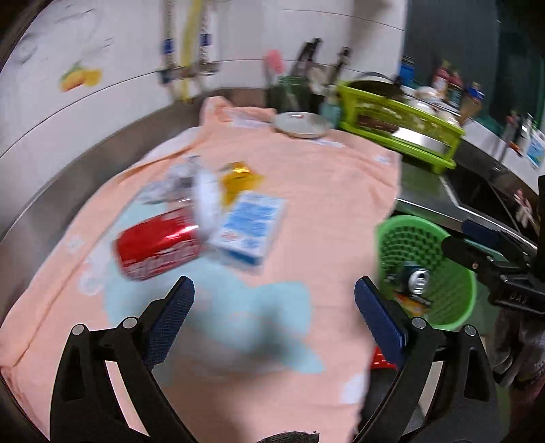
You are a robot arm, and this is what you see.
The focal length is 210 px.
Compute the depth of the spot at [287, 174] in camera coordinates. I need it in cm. About 41.6 centimeters
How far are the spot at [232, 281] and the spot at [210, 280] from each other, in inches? About 1.1 inches
